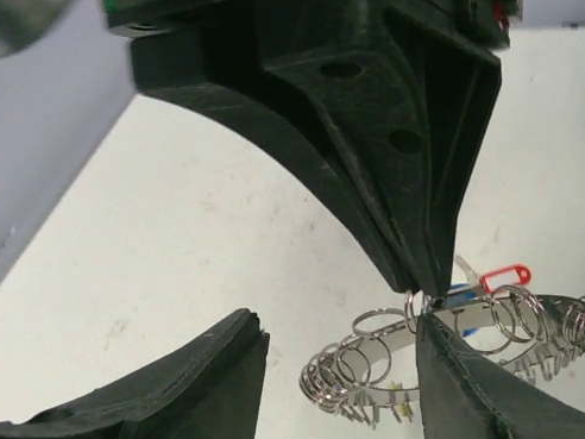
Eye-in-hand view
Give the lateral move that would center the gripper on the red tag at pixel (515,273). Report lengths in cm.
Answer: Right 15.4 centimeters.
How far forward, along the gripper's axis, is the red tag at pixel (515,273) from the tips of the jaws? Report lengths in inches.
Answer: Approx. 8.6 inches.
